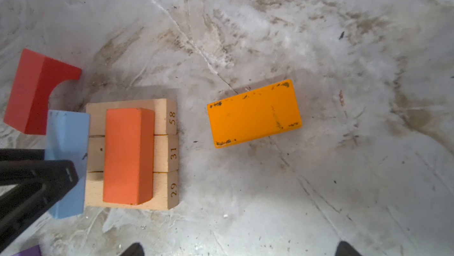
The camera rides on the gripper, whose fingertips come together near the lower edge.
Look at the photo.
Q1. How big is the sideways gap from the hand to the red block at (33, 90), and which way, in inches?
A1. 6 inches to the left.

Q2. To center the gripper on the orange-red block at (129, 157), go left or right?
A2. Left.

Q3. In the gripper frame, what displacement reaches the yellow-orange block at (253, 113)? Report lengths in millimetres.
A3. 10 millimetres to the right; 35 millimetres up; 65 millimetres forward.

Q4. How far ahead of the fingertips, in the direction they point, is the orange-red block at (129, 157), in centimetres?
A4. 6 centimetres.

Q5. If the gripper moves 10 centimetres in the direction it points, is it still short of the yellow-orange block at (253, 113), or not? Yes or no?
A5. No.

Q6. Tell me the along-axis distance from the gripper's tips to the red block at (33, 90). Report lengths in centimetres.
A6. 10 centimetres.

